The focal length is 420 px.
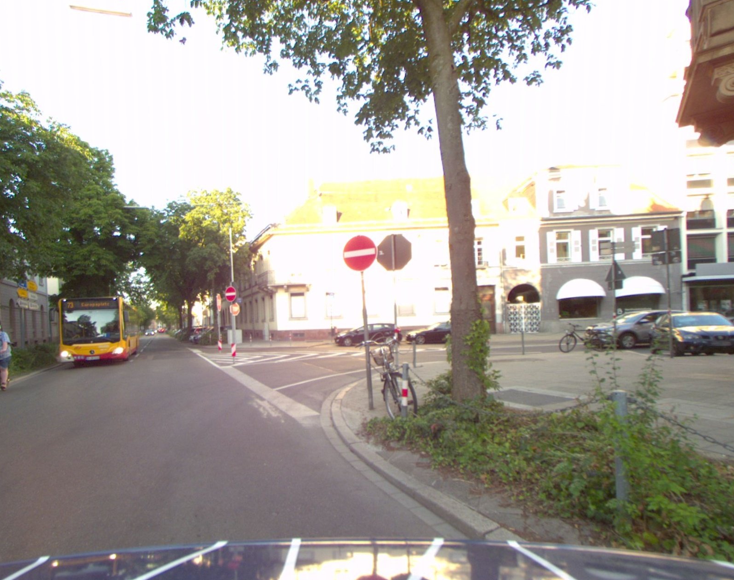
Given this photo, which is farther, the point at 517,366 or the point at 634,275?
the point at 634,275

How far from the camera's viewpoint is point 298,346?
1099 inches

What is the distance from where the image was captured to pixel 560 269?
33820 mm

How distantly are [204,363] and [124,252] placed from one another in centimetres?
1822

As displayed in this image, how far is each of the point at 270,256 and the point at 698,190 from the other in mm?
31220

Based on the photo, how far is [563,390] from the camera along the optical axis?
825cm

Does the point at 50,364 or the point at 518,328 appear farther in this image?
the point at 518,328

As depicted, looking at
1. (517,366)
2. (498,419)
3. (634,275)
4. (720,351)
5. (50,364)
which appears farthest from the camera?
(634,275)

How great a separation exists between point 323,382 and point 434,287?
22.5 m

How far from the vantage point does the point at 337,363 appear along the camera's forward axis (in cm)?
1630

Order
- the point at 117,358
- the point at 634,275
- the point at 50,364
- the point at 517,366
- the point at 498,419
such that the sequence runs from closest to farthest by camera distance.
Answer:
the point at 498,419
the point at 517,366
the point at 117,358
the point at 50,364
the point at 634,275

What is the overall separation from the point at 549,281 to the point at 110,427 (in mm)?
32483

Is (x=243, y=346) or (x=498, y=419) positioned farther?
(x=243, y=346)

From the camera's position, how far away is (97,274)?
28659 millimetres

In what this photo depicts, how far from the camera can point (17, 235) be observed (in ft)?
49.4

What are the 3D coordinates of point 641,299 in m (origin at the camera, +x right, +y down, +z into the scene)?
(21.03, 1.01, 37.55)

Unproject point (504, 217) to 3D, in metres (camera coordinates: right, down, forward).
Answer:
(9.57, -5.12, 33.88)

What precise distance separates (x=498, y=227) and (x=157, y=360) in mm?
25684

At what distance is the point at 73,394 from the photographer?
31.9 feet

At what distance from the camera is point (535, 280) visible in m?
33.6

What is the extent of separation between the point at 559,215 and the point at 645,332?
16.1 m

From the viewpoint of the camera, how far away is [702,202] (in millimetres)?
35647

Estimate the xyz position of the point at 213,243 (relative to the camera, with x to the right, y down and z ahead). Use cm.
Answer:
(-1154, -340, 2994)
